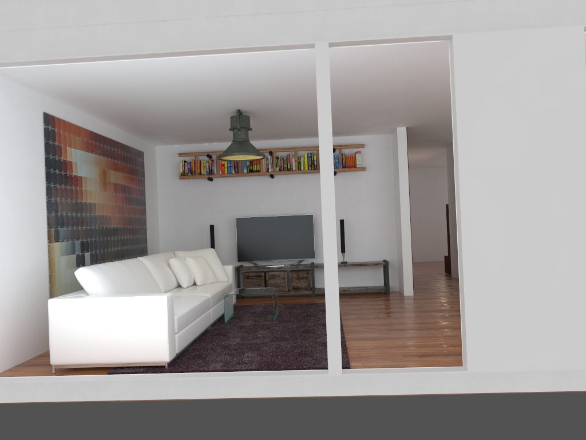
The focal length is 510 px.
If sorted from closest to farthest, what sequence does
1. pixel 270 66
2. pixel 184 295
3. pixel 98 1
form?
pixel 98 1 < pixel 270 66 < pixel 184 295

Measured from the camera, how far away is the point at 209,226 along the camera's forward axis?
8.28 m

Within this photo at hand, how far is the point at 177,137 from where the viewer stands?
7.68 meters

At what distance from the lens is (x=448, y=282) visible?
8.97 m

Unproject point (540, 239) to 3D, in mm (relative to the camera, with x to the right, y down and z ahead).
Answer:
(1520, 121, 3116)

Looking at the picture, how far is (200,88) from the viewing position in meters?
5.04

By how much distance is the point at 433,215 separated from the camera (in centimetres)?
1356

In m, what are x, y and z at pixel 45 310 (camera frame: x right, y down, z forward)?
(-2.38, 0.87, 4.88)

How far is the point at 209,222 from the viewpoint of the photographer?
828 centimetres

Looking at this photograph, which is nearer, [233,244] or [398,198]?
[398,198]

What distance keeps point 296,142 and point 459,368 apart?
5.55 meters

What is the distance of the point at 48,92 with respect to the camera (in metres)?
4.96

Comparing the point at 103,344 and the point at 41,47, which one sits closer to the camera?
the point at 41,47

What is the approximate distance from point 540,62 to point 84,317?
12.3 feet

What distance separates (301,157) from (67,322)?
4.78m

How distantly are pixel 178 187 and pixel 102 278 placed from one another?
408 centimetres

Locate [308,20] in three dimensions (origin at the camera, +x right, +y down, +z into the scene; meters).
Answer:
(0.10, -1.30, 3.31)

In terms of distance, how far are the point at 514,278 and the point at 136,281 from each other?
345 cm

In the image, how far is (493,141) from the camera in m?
3.14

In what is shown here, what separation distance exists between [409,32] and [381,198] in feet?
16.3

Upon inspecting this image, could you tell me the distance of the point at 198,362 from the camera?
164 inches

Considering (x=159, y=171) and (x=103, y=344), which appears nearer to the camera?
(x=103, y=344)

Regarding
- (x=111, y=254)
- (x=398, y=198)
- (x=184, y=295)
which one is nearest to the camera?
(x=184, y=295)
